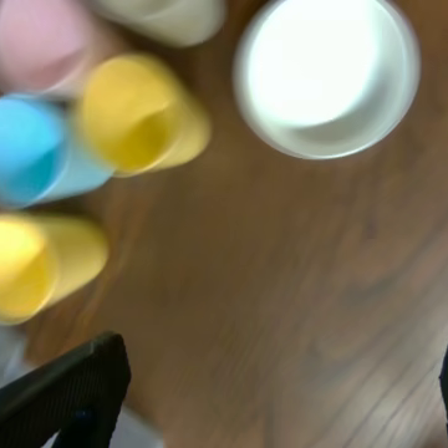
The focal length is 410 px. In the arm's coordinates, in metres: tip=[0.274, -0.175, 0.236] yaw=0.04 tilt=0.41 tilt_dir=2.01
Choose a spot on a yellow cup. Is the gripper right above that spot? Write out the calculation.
Yellow cup: pixel (31, 256)
Going straight down, the gripper lands at: (330, 250)
Gap right in the picture ≈ -0.250 m
Gap up in the picture ≈ -0.008 m
Picture right, in the arm's axes = (cos(yaw), sin(yaw)) = (cos(0.04), sin(0.04)) = (0.999, 0.040)
Picture up, in the arm's axes = (-sin(yaw), cos(yaw)) = (-0.040, 0.999)
Move = gap right * picture right + gap up * picture up = -0.250 * (0.999, 0.040) + (-0.008) * (-0.040, 0.999) = (-0.249, -0.018) m
Goal = tip + move = (0.274, -0.175) + (-0.249, -0.018) = (0.025, -0.193) m
Length of the move = sqrt((-0.249)^2 + (-0.018)^2) = 0.250 m
Lined up (within 0.02 m)? 0.250 >= 0.02, so no
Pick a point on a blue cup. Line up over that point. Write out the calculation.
Blue cup: pixel (29, 166)
Going straight down, the gripper lands at: (330, 250)
Gap right in the picture ≈ -0.230 m
Gap up in the picture ≈ 0.066 m
Picture right, in the arm's axes = (cos(yaw), sin(yaw)) = (cos(0.04), sin(0.04)) = (0.999, 0.040)
Picture up, in the arm's axes = (-sin(yaw), cos(yaw)) = (-0.040, 0.999)
Move = gap right * picture right + gap up * picture up = -0.230 * (0.999, 0.040) + 0.066 * (-0.040, 0.999) = (-0.232, 0.057) m
Goal = tip + move = (0.274, -0.175) + (-0.232, 0.057) = (0.042, -0.118) m
Length of the move = sqrt((-0.232)^2 + 0.057^2) = 0.239 m
Lined up already (within 0.02 m)? 0.239 >= 0.02, so no
